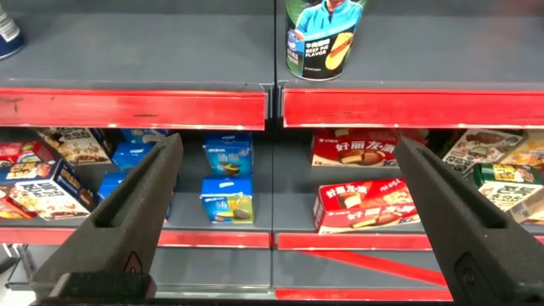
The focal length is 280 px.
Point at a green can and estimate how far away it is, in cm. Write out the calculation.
Location: (324, 38)
Endpoints: (286, 39), (353, 39)
Apparent size = 353 - 286 = 67 px
Real size ~ 6.6 cm
Distance from the camera = focal length * real size / apparent size = 280 * 6.6 / 67 = 27.6 cm
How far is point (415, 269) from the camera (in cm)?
82.6
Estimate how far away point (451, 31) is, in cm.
35.2
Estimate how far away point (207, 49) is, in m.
0.312
